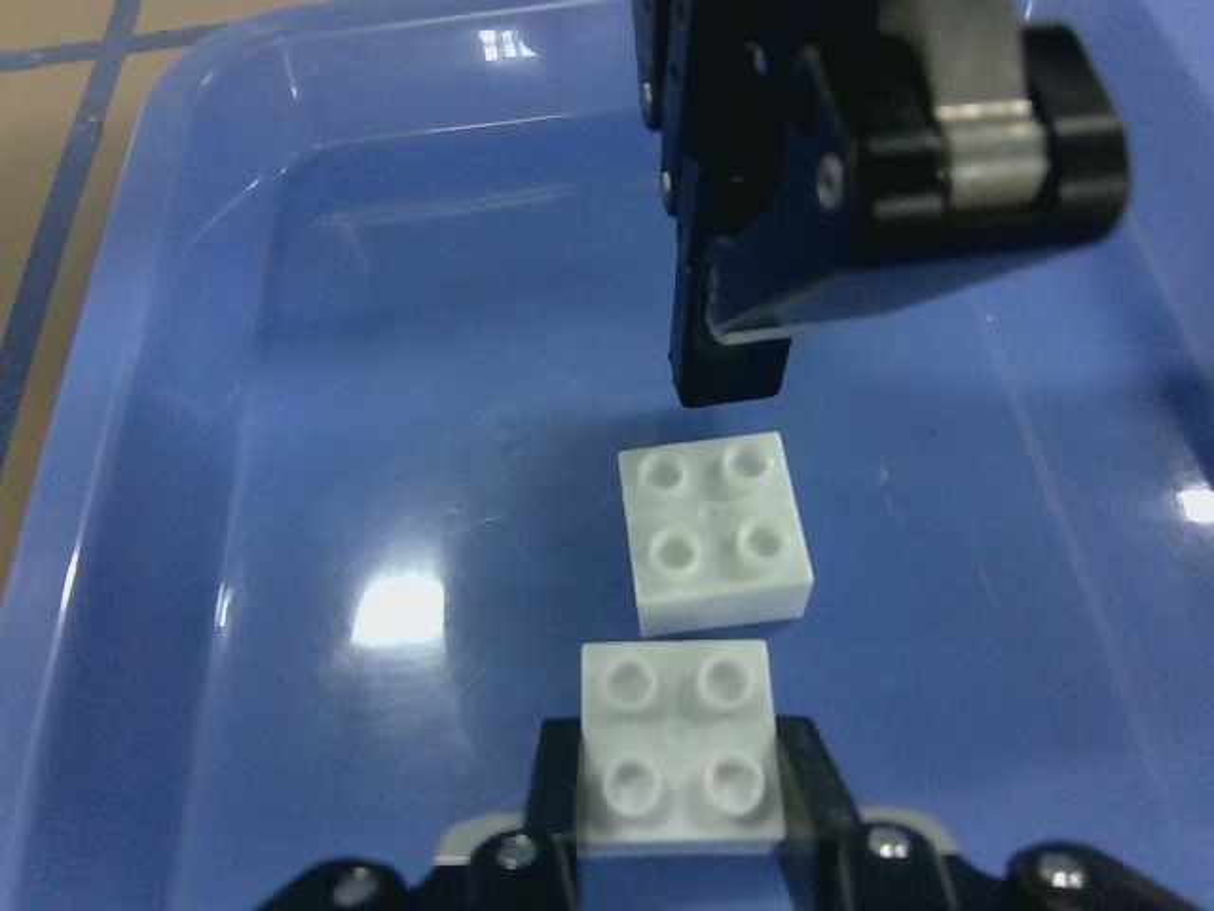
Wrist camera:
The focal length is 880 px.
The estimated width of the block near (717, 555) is three centimetres.
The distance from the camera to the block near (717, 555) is sixteen centimetres.
